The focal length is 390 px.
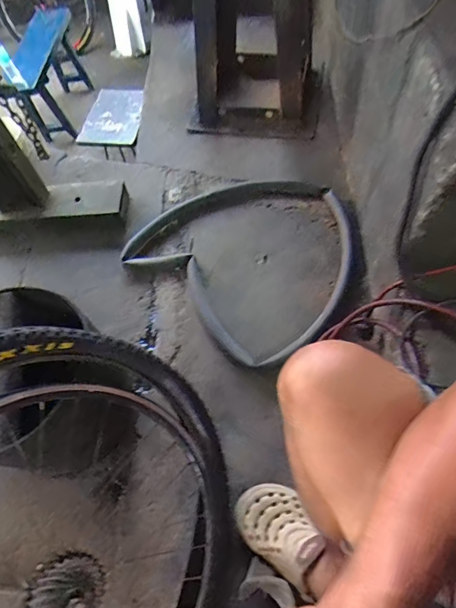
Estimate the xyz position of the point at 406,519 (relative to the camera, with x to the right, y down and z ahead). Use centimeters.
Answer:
(14.4, 17.4, 31.6)

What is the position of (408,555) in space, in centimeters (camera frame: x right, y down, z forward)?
(13.9, 19.3, 30.1)

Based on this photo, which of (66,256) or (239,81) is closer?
(66,256)

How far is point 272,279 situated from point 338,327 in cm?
24.7

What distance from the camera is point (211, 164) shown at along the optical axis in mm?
1298

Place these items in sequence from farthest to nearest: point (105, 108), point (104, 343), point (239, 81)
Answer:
point (105, 108), point (239, 81), point (104, 343)

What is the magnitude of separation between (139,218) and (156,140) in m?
0.377

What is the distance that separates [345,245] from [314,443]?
2.328 feet

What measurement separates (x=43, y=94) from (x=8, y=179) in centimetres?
162.6

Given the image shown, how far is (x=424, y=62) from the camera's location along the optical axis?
58.4 centimetres

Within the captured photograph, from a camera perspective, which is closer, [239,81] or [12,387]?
[12,387]

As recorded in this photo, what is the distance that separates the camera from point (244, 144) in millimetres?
1201

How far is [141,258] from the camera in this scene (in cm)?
107.7

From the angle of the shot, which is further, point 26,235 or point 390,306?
point 26,235

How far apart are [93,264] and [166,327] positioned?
0.920 feet

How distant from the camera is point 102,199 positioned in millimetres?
1097

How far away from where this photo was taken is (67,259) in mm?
1066

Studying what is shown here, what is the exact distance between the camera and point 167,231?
1.107 metres

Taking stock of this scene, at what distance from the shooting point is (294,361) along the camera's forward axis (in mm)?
465

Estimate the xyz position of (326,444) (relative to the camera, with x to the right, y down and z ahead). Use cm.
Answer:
(10.6, 15.1, 42.1)

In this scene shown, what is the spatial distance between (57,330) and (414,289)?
638 mm

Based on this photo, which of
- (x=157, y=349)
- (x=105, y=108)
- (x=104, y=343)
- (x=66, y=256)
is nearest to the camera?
(x=104, y=343)

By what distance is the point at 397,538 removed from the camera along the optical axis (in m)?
0.309
